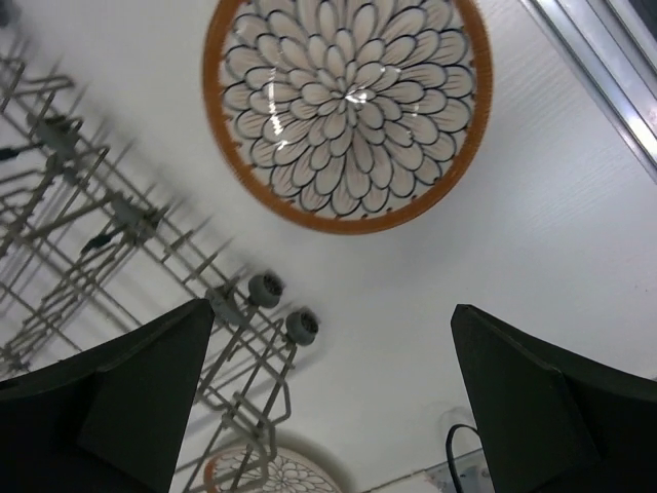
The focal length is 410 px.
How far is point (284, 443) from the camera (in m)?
0.525
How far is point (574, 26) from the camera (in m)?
0.260
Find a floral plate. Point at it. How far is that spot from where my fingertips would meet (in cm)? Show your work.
Where the fingertips would meet: at (328, 310), depth ≈ 14.9 cm
Floral plate: at (347, 107), depth ≈ 31.1 cm
Forward = object depth − fingertip depth = 31.1 − 14.9 = 16.2 cm
Right of the fingertips ≈ 1.2 cm
Down from the fingertips ≈ -13.3 cm
Straight-line distance = √(forward² + right² + down²) = √(16.2² + 1.2² + (-13.3)²) = 21.0 cm
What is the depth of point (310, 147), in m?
0.332
